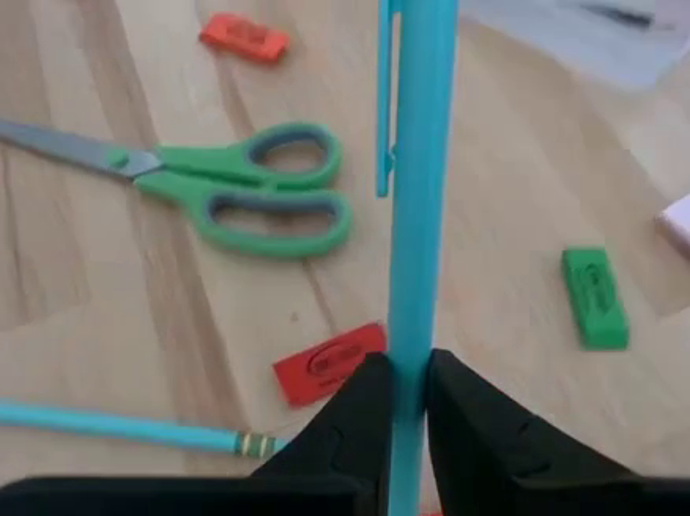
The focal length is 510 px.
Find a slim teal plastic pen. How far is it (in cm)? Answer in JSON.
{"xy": [427, 36], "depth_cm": 8.1}
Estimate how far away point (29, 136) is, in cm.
24.4
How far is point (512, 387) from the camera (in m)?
0.212
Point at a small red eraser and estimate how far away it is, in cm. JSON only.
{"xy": [232, 32], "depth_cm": 28.4}
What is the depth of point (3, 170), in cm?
23.8
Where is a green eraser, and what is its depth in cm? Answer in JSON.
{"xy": [596, 304], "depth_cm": 22.5}
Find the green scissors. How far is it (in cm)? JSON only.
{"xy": [215, 180], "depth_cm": 23.9}
